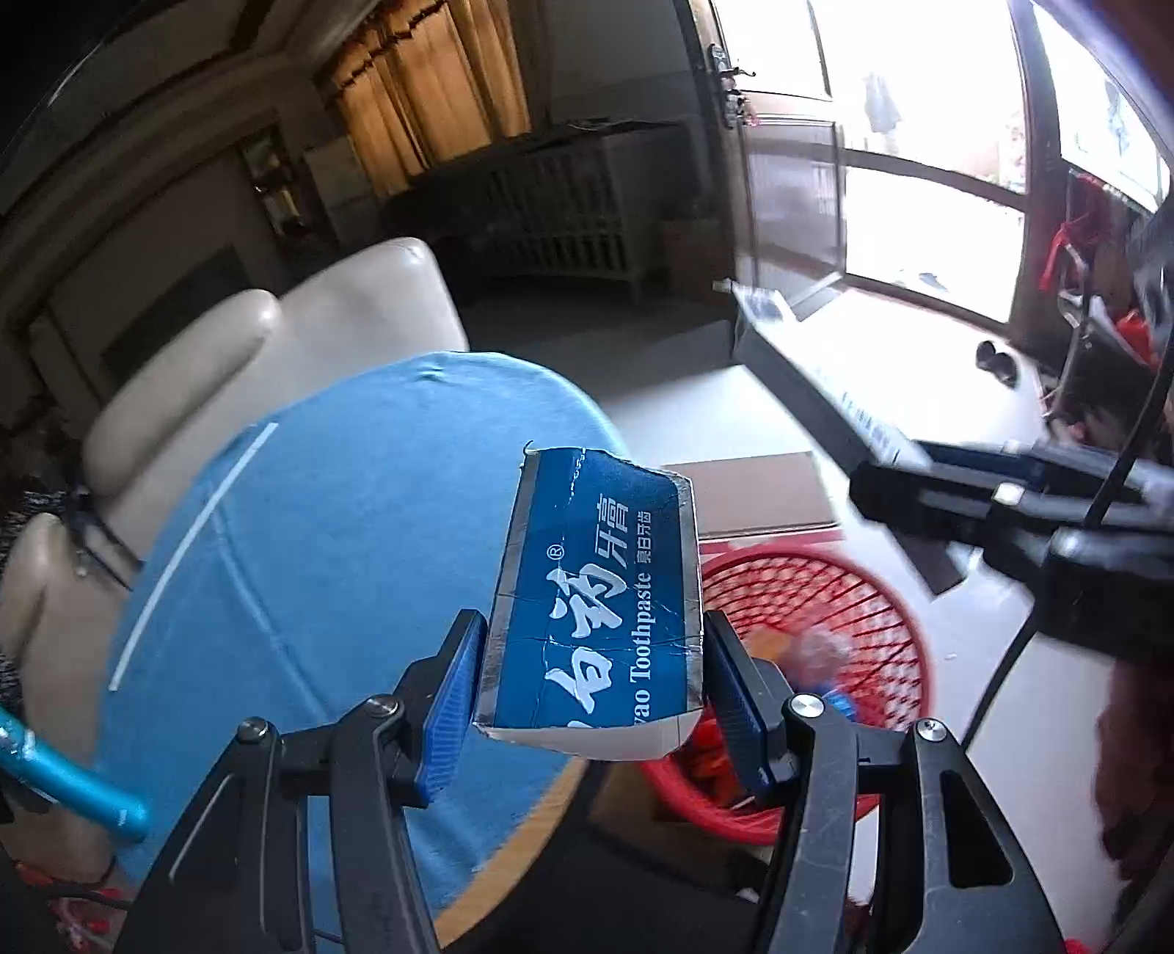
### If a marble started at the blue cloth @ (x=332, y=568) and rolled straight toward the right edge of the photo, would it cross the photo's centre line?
yes

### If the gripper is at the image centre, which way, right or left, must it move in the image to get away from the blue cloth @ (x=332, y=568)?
right

